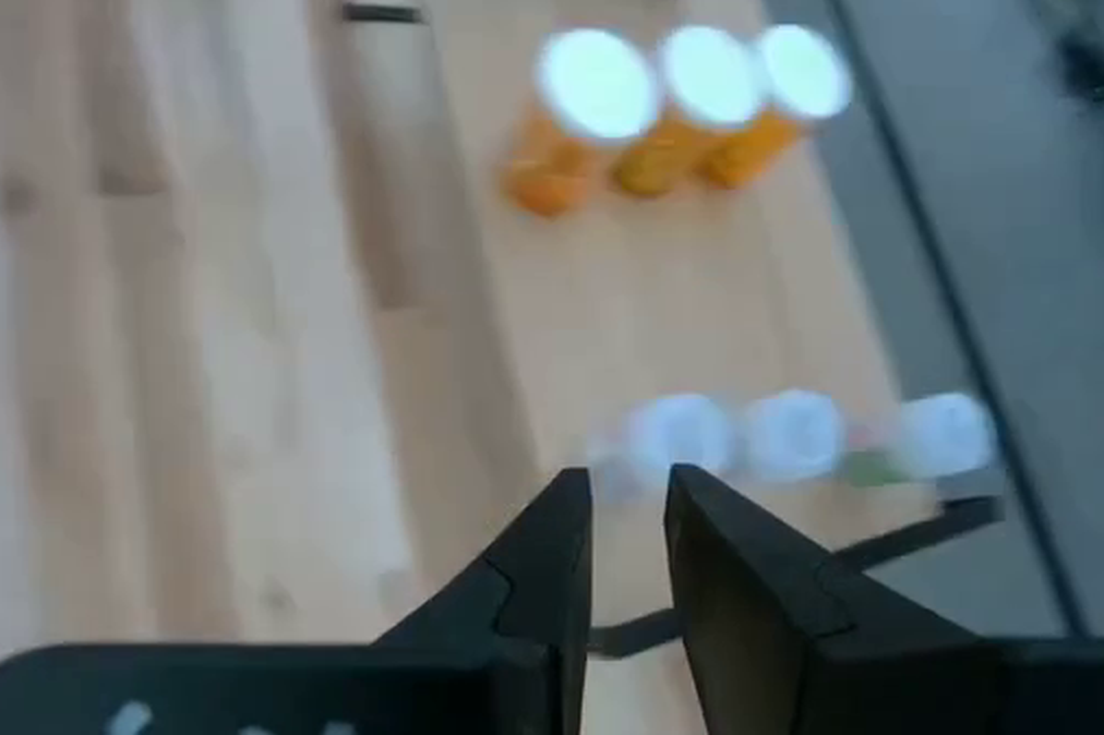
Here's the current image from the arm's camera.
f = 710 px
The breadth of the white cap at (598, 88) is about 4.7 cm.
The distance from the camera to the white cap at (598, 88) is 25.5 cm.
